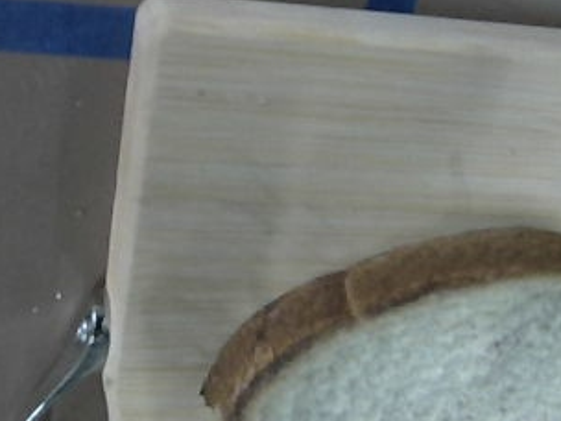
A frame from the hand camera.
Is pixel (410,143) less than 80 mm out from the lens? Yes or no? no
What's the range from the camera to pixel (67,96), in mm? It's roughly 156 mm from the lens.
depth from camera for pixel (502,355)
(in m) Close to 0.181 m.
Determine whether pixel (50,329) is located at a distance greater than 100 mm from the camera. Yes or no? yes
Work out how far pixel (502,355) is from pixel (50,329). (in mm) I get 95 mm.
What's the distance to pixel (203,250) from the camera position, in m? I'd estimate 0.164 m.
